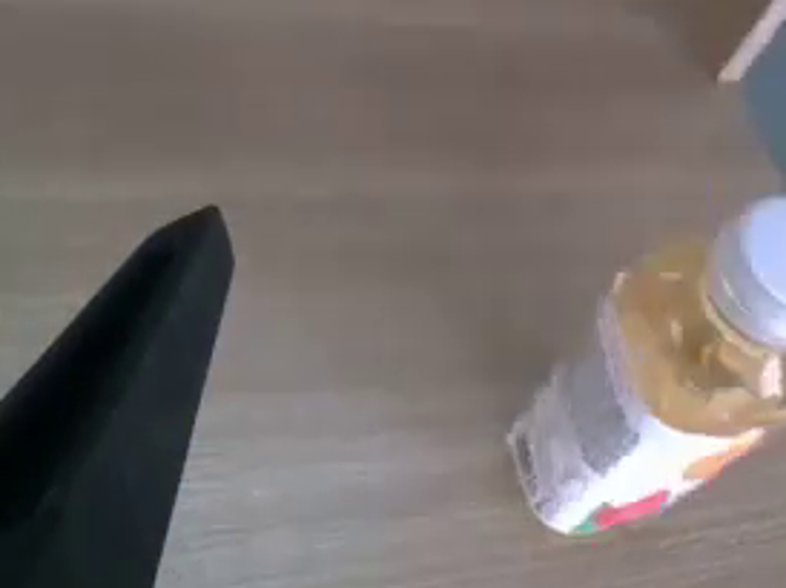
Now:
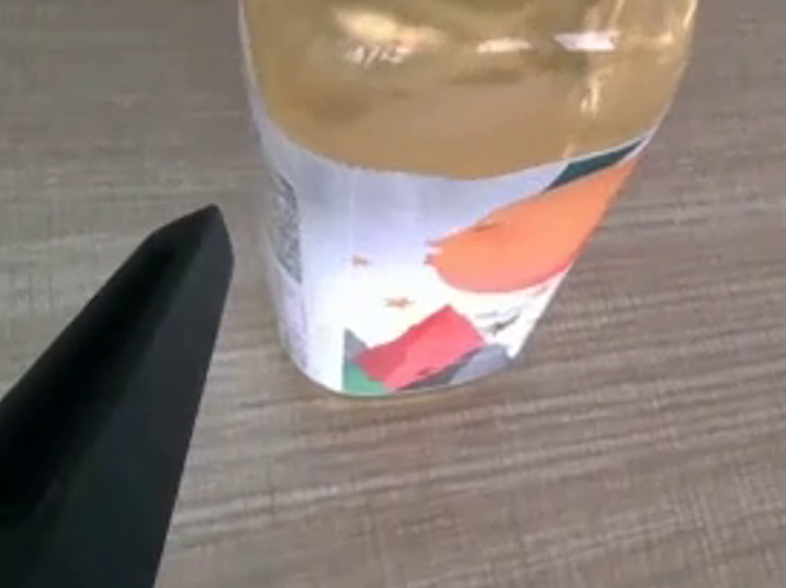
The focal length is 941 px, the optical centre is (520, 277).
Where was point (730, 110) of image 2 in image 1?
hidden
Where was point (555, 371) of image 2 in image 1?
[664, 520]
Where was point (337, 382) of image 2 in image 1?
[558, 527]
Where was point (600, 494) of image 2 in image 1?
out of view
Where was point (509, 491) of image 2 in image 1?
out of view
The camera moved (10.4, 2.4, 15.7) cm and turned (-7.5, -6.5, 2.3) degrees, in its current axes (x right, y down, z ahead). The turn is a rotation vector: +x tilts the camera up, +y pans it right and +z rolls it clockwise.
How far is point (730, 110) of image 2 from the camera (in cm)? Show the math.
Same point in image 1: hidden, so can't triangulate
Depth ≈ 30.1 cm
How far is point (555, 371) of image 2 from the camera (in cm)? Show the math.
Same point in image 1: (664, 520)
Lens distortion: small
Corrected for the turn = (664, 520) rotated by (7.5, 6.5, -2.3) degrees = (778, 388)
Shift in x = 778 - 555 = 223 px
Pixels from centre = 778 - 520 = 258 px
Depth = (focal length × move right - pixels from centre × move ahead) / shift = (941 × 10.4 - 258 × 15.7) / 223 = (9786.4 - 4050.6) / 223 = 5735.8 / 223 = 25.7 cm
